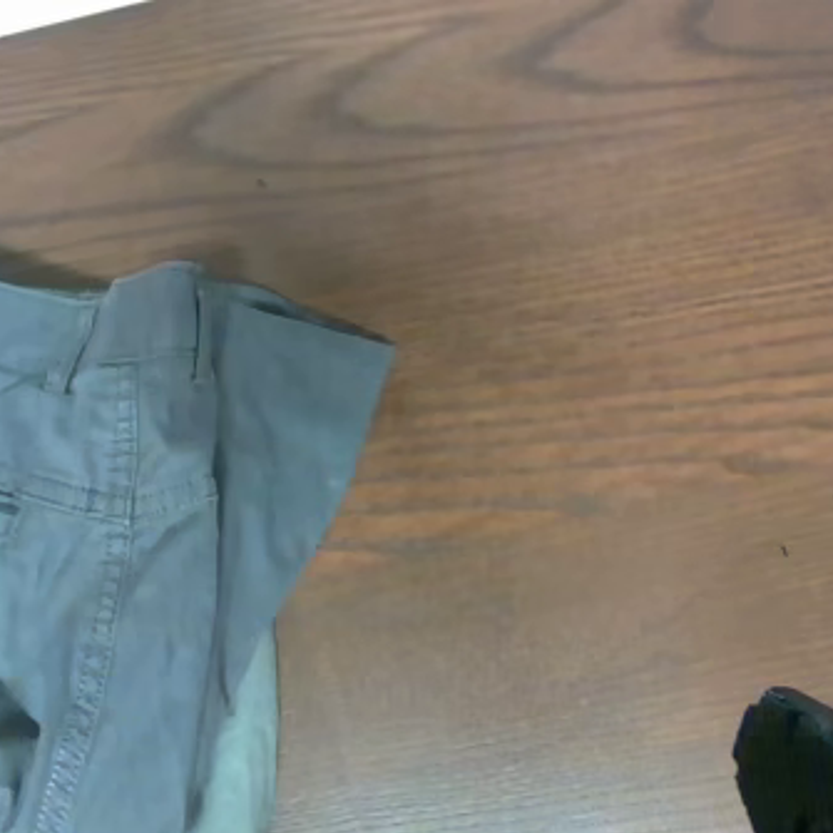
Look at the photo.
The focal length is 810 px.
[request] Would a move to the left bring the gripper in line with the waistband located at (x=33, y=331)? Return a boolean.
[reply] True
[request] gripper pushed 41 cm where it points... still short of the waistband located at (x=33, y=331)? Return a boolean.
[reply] False
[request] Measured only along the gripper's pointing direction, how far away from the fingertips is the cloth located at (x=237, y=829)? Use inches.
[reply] ~6.8 in.
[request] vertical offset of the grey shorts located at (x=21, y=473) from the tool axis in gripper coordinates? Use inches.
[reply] Down: 3.2 in.
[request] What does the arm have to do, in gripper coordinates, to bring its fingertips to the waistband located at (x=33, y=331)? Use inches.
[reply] Left: 5.8 in, down: 1.5 in and forward: 10.8 in.
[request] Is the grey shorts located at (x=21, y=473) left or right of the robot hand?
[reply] Left.
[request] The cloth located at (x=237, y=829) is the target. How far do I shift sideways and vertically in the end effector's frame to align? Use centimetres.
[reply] Left: 5.4 cm and down: 23.1 cm.
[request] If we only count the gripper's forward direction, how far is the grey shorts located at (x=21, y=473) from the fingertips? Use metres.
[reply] ~0.218 m.
